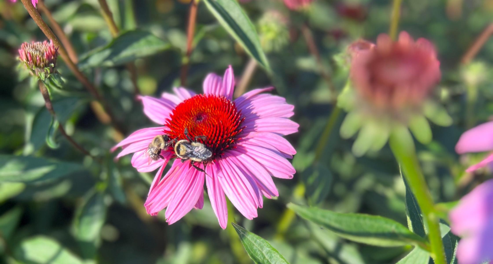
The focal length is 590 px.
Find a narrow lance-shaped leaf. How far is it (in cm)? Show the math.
Pixel: (361, 227)
Edges: (288, 206), (426, 244)
Size in pixels = √((426 − 288)² + (244 − 206)²) = 143 px
Actual size ≈ 5.5 cm
Distance from the camera = focal length × actual size ÷ size in pixels = 590 × 5.5 ÷ 143 = 22.7 cm
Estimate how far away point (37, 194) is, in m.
0.404
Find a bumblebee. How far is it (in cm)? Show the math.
Pixel: (193, 150)
Edges: (178, 140), (208, 161)
Size in pixels = √((208 − 178)² + (161 − 140)²) = 37 px
Actual size ≈ 1.8 cm
Distance from the camera = focal length × actual size ÷ size in pixels = 590 × 1.8 ÷ 37 = 28.7 cm
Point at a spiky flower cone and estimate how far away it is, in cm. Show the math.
Pixel: (390, 90)
Edges: (361, 155), (419, 38)
Size in pixels = √((419 − 361)² + (155 − 38)²) = 131 px
Actual size ≈ 4.6 cm
Distance from the camera = focal length × actual size ÷ size in pixels = 590 × 4.6 ÷ 131 = 20.7 cm
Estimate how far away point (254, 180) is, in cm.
28.3
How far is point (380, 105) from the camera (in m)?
0.205
